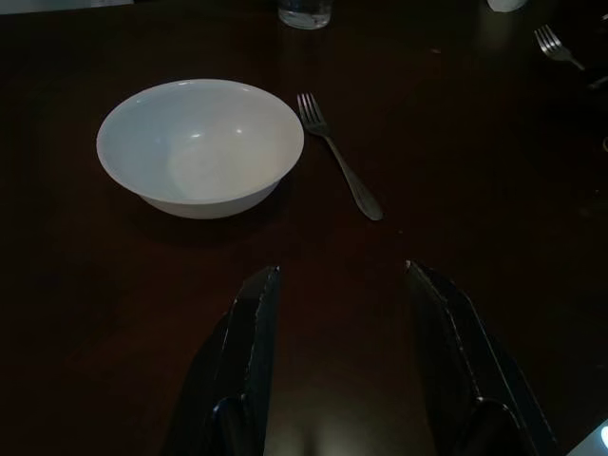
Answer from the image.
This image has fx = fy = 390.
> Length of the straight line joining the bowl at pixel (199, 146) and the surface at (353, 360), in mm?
They're about 215 mm apart.
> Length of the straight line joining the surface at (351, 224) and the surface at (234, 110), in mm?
They're about 142 mm apart.
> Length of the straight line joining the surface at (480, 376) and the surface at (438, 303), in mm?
They're about 19 mm apart.
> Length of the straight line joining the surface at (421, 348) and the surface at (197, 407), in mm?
They're about 54 mm apart.
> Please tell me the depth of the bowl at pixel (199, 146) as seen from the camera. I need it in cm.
33.0 cm or so.
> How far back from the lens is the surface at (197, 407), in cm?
Close to 6.4 cm.
